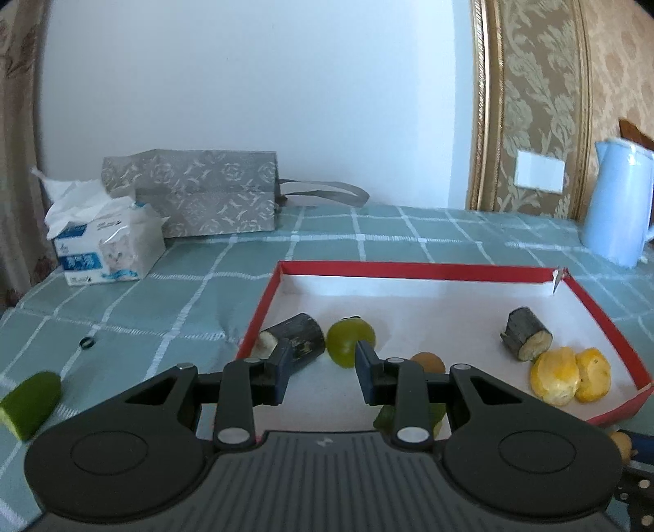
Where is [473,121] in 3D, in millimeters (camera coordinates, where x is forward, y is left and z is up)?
(563, -330, 337)

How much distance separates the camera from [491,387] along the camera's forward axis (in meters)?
0.082

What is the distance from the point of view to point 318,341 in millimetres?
204

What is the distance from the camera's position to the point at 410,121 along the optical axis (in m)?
0.651

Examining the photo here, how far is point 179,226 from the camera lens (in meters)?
0.411

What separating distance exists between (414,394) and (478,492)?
0.125ft

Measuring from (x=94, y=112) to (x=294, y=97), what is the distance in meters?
0.583

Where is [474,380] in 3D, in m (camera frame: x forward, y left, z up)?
(0.085, -0.048, -0.034)

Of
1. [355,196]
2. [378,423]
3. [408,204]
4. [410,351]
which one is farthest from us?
[408,204]

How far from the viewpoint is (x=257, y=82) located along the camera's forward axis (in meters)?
0.603

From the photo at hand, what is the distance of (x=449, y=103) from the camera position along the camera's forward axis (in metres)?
0.626

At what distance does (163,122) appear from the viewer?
0.629m

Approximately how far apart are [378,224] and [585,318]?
338 mm

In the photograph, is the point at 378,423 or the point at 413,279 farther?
the point at 413,279

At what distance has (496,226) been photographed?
506mm

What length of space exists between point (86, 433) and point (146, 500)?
2.7 centimetres

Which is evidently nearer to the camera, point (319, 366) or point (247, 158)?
point (319, 366)

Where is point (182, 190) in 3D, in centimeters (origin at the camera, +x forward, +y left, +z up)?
(40.7, 21.0, 12.2)

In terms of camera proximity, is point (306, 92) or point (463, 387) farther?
point (306, 92)

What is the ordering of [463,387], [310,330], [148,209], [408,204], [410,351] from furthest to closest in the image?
1. [408,204]
2. [148,209]
3. [410,351]
4. [310,330]
5. [463,387]

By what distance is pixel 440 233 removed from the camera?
17.97 inches

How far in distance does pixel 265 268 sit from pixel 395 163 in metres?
0.496

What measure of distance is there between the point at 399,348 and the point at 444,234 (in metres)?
0.288
